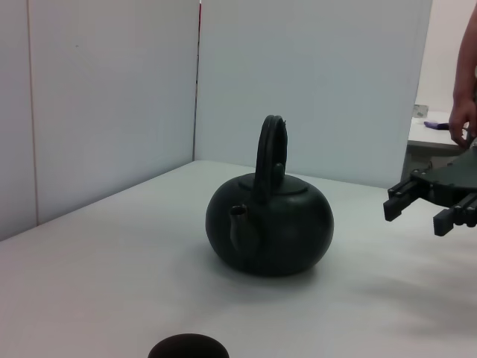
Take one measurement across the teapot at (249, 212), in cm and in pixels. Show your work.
Real size: about 11.7 cm
Edges: (207, 235), (307, 182)
Apparent size = sqrt((307 - 207)^2 + (235 - 182)^2) = 113 px
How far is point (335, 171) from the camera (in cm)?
85.5
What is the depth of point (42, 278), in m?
0.438
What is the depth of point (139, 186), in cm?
74.2
